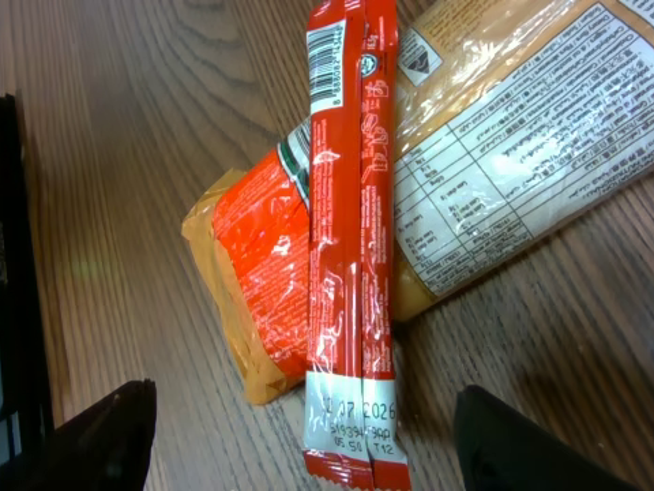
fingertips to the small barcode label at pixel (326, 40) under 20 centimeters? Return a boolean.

true

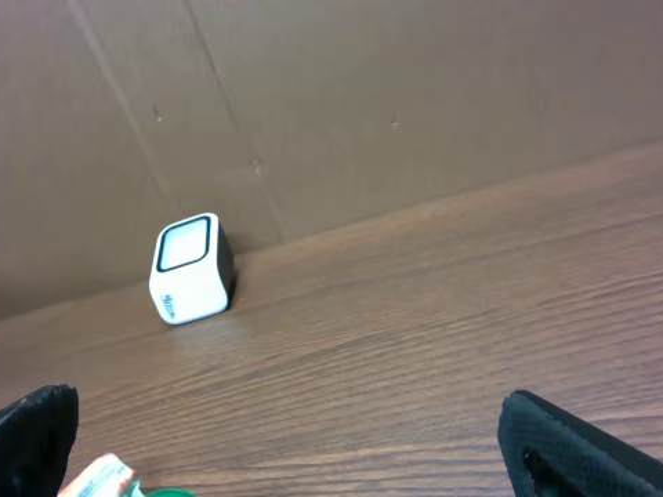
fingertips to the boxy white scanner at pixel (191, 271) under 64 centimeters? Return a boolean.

true

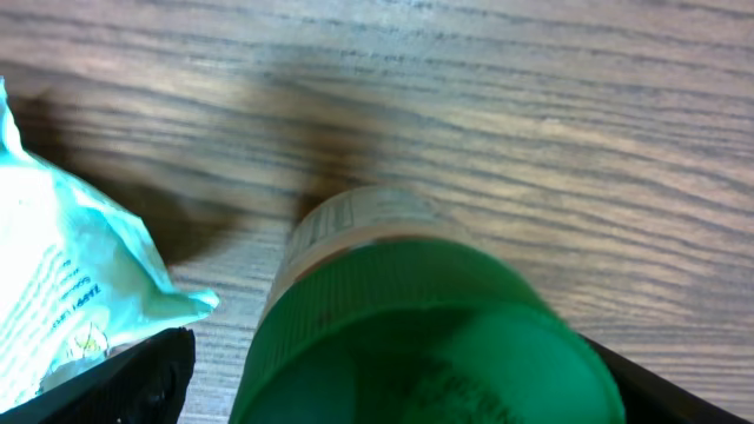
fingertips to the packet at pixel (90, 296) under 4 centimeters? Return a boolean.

false

